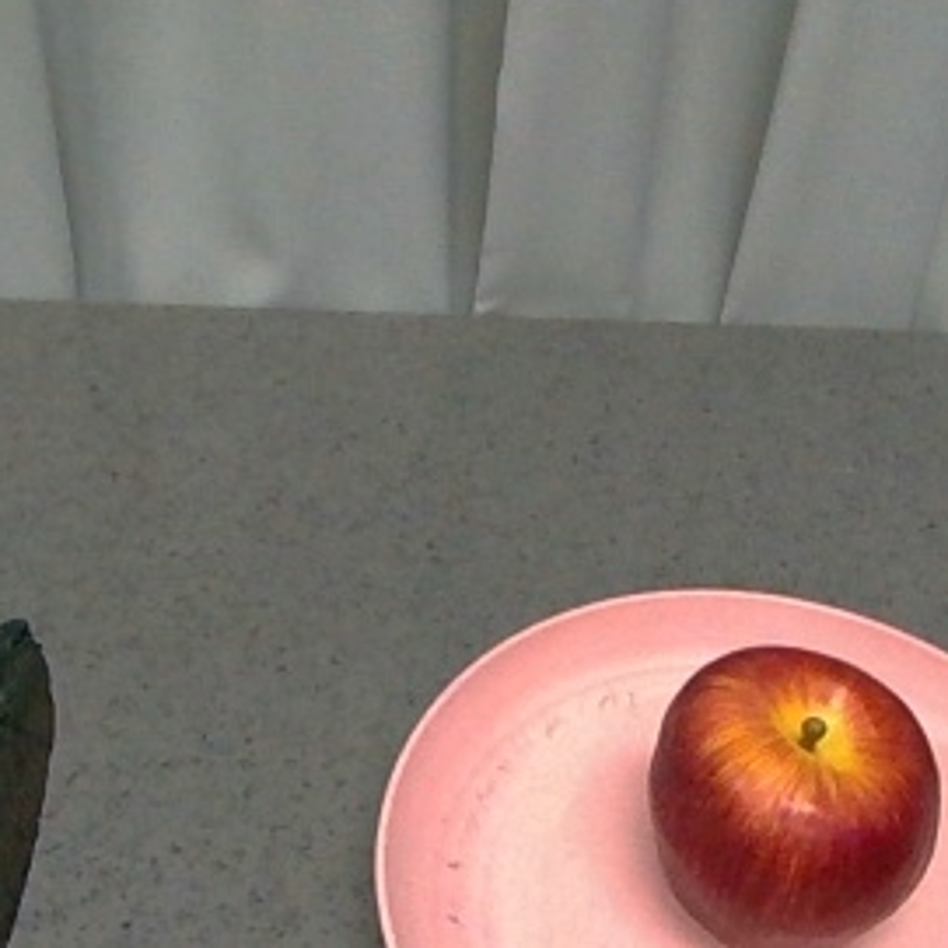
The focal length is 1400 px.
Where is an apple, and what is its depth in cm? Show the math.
Pixel: (792, 767)
Endpoints: (652, 802), (939, 802)
Size in the image = 939 − 652 = 287 px
Actual size ≈ 7.6 cm
Distance from the camera = focal length × actual size ÷ size in the image = 1400 × 7.6 ÷ 287 = 37.1 cm
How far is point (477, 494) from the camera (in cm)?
57.9
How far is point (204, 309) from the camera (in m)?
0.693
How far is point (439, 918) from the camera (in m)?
0.393
